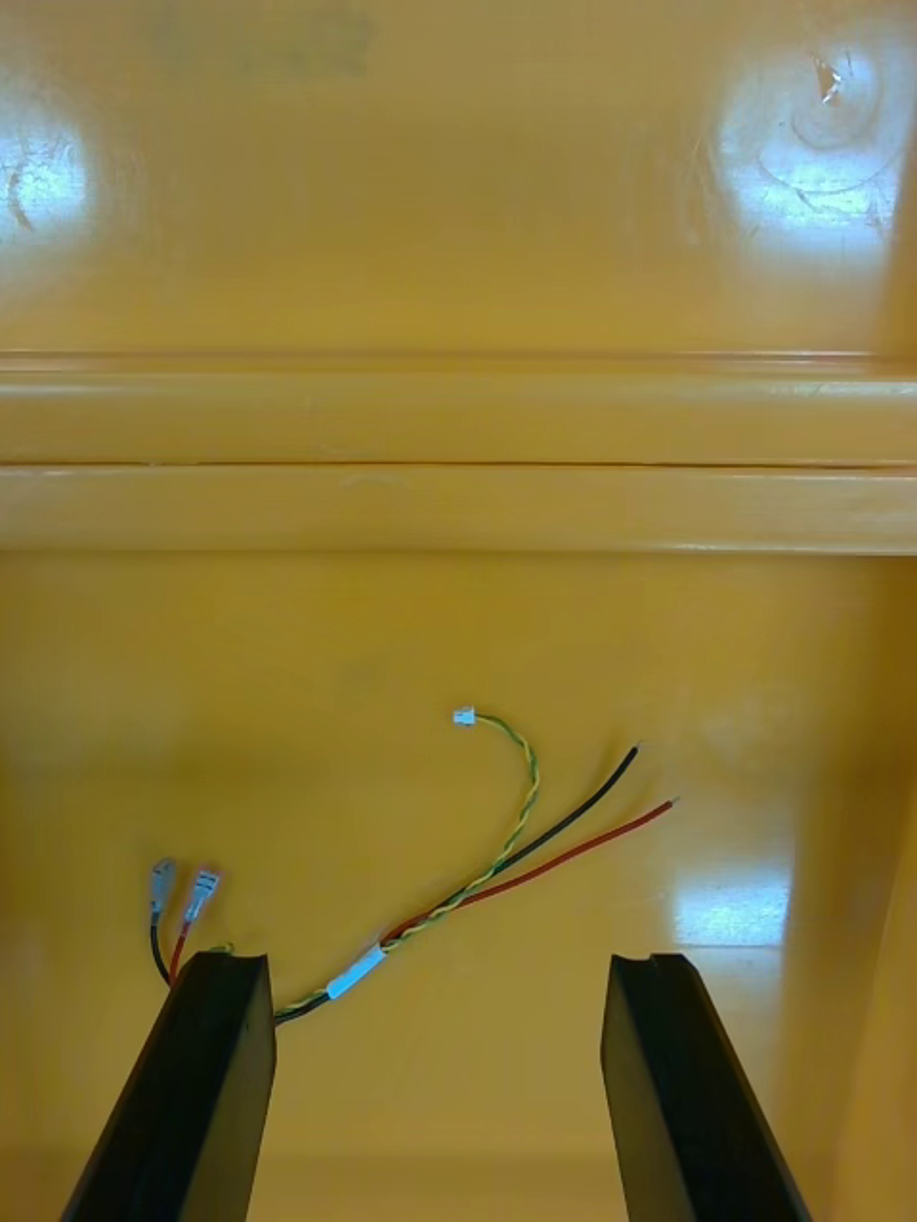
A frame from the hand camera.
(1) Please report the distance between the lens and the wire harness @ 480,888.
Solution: 228 millimeters
